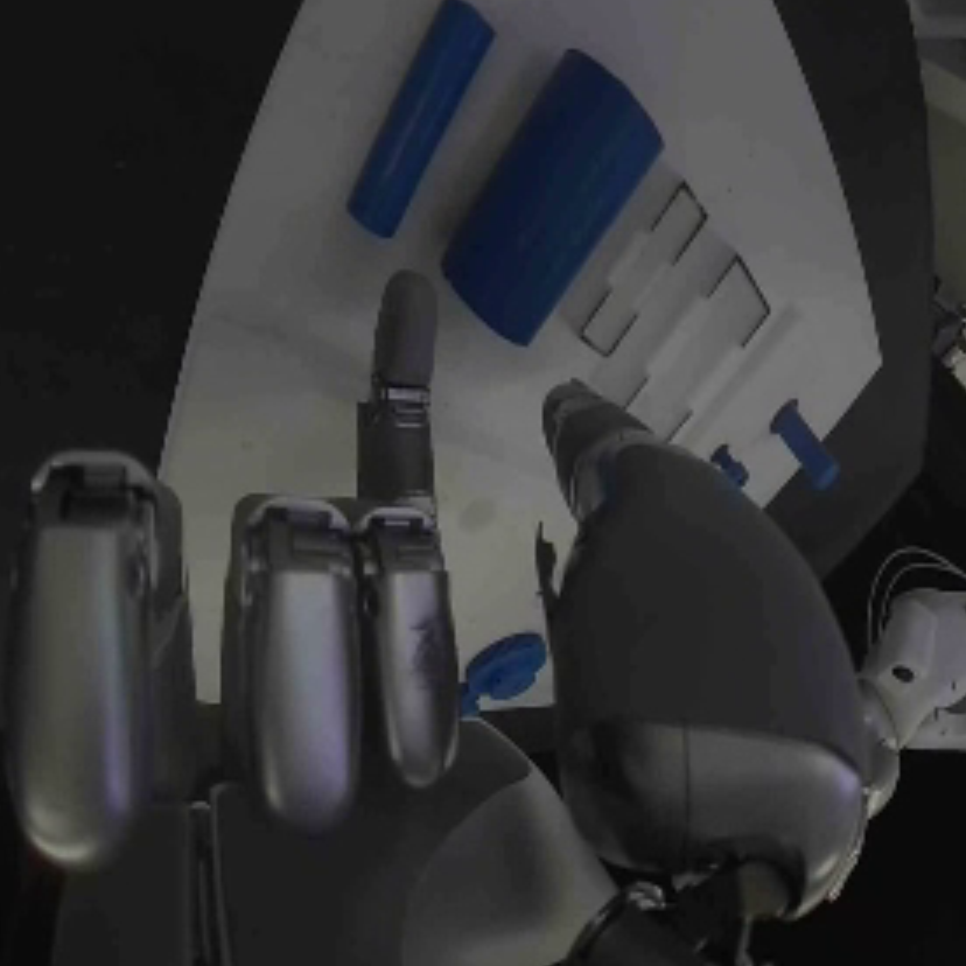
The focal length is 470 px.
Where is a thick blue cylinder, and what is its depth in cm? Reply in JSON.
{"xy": [582, 148], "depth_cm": 10.6}
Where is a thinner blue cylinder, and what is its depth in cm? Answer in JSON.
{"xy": [785, 421], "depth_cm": 23.1}
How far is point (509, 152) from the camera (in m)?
0.119
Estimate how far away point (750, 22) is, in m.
0.114
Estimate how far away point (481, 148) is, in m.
0.124
